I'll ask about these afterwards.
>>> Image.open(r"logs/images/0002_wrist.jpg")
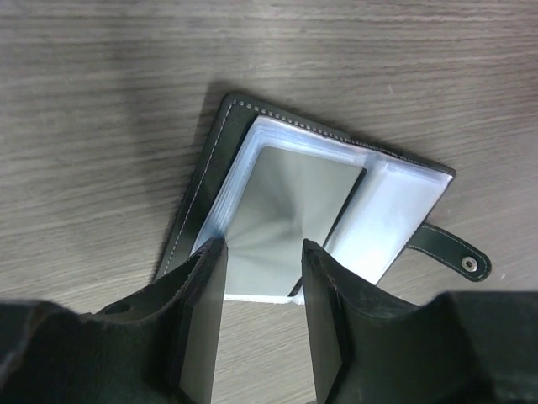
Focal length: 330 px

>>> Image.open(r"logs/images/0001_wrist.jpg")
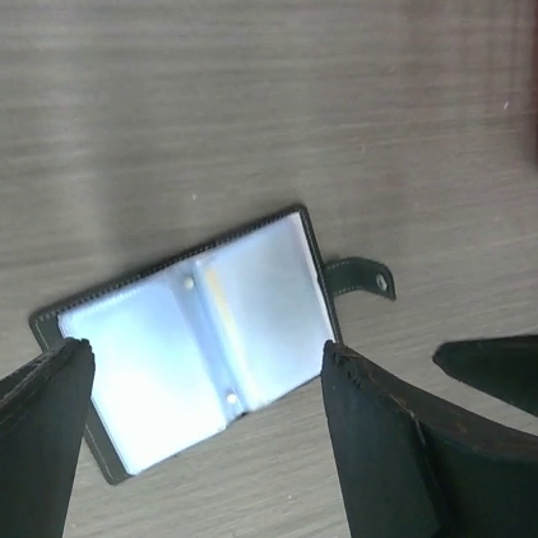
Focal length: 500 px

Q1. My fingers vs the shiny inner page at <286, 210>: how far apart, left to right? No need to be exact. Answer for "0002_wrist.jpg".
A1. 11 mm to the right

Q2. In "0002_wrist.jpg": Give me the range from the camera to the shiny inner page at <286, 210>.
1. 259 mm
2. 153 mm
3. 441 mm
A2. 2. 153 mm

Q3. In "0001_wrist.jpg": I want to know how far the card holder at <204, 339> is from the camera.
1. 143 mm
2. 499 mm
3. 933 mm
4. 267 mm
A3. 4. 267 mm

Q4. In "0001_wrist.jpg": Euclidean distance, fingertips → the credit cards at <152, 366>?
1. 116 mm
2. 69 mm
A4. 1. 116 mm

